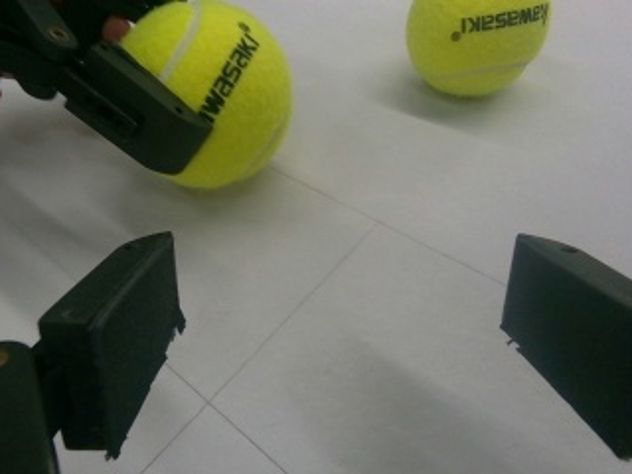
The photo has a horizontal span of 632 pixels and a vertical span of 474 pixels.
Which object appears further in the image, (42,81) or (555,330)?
(42,81)

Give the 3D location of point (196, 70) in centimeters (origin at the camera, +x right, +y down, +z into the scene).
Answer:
(-3.9, -5.4, 13.8)

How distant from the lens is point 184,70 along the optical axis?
13.7 cm

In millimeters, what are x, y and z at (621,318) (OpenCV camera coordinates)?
(47, 13, 67)

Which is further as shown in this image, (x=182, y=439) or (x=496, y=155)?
(x=496, y=155)

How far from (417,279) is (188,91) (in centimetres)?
10.1

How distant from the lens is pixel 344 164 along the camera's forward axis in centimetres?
19.8

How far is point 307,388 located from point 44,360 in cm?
8.1

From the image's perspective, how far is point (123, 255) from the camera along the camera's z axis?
8.3 centimetres

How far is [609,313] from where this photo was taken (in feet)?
0.227

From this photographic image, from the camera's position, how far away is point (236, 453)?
0.382 ft

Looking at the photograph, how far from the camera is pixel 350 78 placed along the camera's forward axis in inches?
9.87

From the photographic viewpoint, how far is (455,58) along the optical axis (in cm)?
20.1

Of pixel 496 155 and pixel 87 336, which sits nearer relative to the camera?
pixel 87 336

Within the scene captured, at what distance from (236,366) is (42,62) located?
0.109 m

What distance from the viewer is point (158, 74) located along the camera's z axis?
137mm

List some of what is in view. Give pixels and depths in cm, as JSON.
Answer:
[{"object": "held ball", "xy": [224, 89], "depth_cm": 14.1}, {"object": "free ball", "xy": [476, 38], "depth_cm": 19.3}]

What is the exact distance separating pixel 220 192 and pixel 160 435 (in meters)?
0.102
